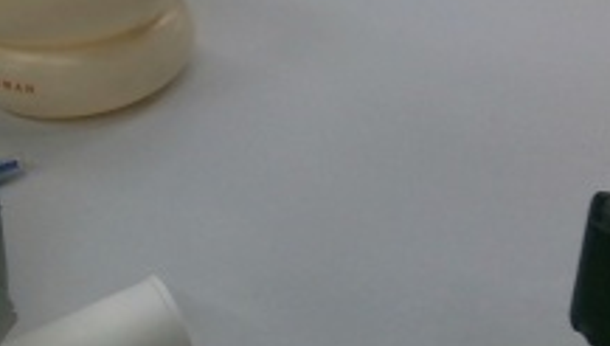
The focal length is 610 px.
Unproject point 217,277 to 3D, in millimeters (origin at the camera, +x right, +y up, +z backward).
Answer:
(-26, -31, -179)

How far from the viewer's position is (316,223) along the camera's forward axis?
0.651 feet

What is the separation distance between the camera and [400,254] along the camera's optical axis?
190mm

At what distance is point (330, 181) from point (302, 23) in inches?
4.97

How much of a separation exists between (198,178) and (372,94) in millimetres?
88

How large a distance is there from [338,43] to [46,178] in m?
0.153

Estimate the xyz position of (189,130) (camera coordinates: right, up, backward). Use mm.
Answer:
(-46, 17, -237)

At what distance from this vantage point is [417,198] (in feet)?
0.690

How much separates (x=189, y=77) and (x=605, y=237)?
0.694 ft

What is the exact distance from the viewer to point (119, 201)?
204 mm

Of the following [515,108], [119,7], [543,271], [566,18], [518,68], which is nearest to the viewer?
[543,271]

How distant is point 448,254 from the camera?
0.190 m

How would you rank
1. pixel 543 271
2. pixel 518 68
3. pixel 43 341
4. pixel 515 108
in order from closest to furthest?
pixel 43 341, pixel 543 271, pixel 515 108, pixel 518 68

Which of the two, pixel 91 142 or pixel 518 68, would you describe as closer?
pixel 91 142

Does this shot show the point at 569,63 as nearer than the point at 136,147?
No

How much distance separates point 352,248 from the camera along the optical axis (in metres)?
0.190

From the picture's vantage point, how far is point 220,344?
0.526 feet

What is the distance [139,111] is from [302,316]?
0.123m

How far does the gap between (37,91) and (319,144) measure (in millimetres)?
109

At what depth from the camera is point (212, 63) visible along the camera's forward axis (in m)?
0.281

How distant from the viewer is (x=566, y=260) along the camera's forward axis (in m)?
0.190

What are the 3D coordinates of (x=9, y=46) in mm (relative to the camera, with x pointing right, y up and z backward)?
(-110, 47, -216)

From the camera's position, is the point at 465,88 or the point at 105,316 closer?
the point at 105,316
